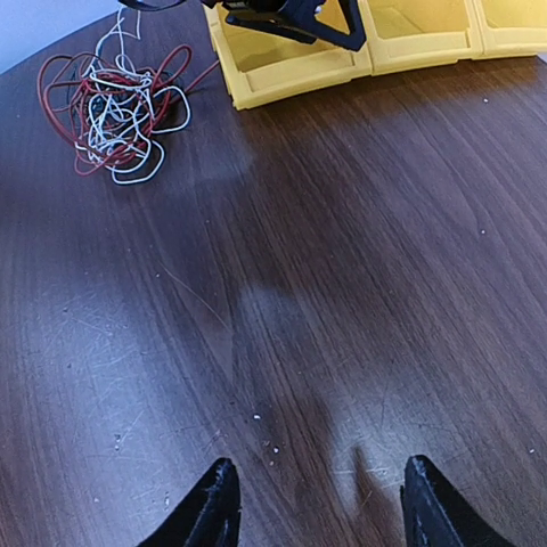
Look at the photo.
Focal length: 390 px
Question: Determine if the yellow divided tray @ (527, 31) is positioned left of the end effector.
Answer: no

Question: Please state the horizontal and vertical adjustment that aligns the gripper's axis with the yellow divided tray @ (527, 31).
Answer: 22.1 centimeters to the right; 19.4 centimeters up

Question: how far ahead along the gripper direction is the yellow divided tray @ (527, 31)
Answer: 32.6 centimeters

